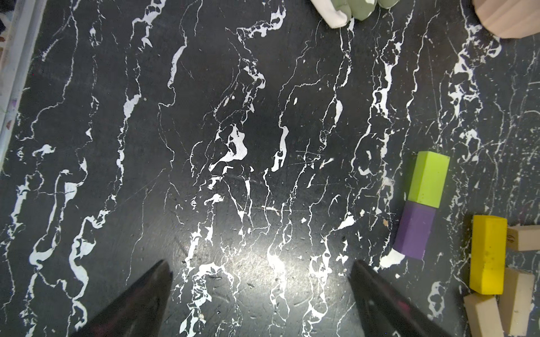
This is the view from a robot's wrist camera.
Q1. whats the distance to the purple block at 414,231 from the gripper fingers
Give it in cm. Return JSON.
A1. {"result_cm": 22.3}

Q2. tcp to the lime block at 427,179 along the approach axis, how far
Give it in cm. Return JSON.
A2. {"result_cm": 13.1}

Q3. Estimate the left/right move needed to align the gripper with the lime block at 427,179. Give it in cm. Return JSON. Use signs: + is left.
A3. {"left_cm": -19.5}

